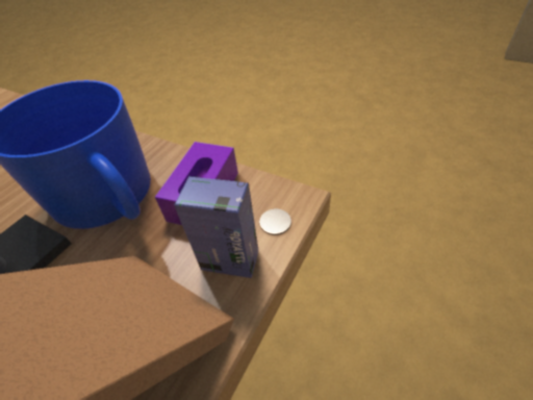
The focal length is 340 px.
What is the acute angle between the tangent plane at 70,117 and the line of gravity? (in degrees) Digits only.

3

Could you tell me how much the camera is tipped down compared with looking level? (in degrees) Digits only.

47

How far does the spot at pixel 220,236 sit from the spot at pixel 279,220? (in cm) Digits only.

7.2

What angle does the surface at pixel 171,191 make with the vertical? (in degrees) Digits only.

90

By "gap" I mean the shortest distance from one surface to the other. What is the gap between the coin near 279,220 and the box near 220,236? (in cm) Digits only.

1.7

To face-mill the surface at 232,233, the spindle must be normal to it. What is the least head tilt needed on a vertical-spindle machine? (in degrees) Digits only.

90

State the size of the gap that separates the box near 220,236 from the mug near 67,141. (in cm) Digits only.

4.4

